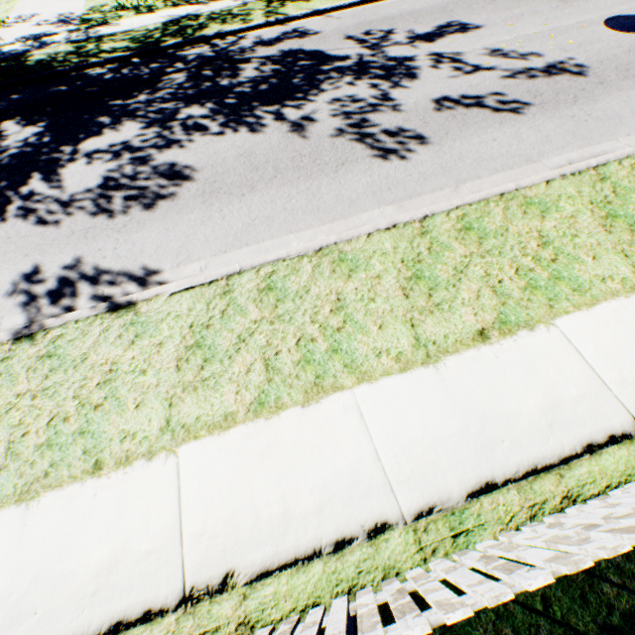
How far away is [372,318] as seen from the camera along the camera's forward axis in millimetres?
3557

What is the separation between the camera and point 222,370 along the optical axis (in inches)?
134

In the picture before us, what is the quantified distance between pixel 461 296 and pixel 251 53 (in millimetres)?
8713

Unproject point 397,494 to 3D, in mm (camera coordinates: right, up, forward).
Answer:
(666, -1477, 2648)

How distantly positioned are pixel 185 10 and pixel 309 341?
43.0 feet

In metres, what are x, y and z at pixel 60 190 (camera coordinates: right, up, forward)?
(-4.60, 2.26, 5.67)

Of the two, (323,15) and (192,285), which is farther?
(323,15)

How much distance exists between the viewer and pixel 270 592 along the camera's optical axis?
2383 millimetres

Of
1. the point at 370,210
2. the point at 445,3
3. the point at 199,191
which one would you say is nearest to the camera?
the point at 370,210

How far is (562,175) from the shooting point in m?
4.51

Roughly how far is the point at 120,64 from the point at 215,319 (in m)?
9.46

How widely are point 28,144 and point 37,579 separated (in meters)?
8.08

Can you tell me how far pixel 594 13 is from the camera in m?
7.51

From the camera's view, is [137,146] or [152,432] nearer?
[152,432]

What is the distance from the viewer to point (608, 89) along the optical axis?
18.9 ft

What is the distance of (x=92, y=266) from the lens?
4590 mm

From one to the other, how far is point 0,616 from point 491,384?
4.51 metres

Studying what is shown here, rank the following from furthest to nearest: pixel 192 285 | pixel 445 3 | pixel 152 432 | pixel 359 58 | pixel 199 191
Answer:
pixel 445 3
pixel 359 58
pixel 199 191
pixel 192 285
pixel 152 432

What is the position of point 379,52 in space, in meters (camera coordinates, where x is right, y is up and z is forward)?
(1.46, 6.26, 7.49)

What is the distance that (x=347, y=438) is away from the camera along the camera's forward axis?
2.92 meters

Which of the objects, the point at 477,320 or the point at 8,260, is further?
the point at 8,260

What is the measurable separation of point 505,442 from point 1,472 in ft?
15.4

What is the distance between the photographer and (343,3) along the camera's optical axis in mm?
9250
